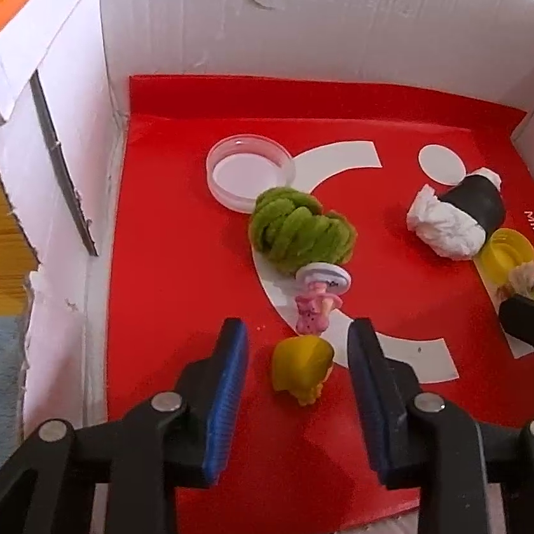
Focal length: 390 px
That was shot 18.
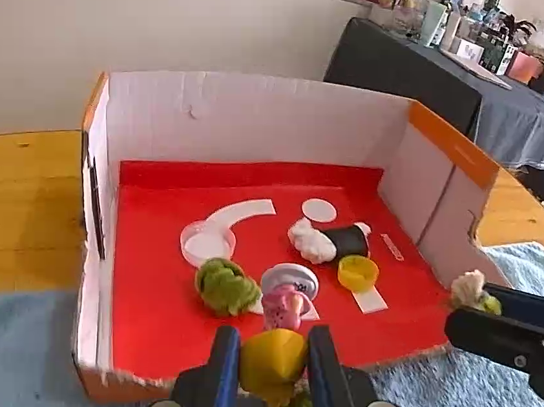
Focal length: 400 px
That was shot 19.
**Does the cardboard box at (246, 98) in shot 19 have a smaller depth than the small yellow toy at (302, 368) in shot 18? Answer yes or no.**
No

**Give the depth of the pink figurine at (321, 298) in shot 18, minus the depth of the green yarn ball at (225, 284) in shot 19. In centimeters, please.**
-10.7

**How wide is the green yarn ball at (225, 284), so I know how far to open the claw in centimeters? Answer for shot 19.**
4.2

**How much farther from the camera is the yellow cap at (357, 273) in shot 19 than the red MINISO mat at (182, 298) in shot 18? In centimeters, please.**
15.8

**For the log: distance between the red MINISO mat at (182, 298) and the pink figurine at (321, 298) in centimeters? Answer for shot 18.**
5.4

